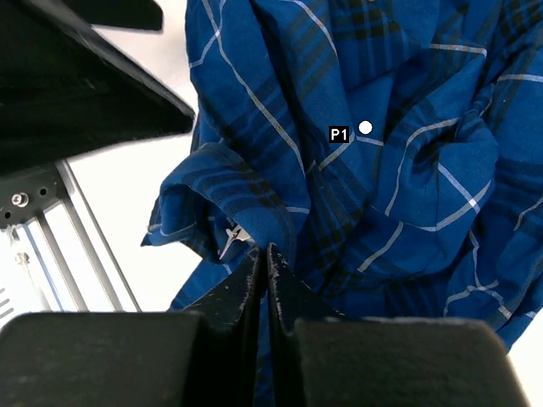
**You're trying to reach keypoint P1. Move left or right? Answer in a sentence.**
I'd say right.

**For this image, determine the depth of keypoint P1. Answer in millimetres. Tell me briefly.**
221 mm, roughly.

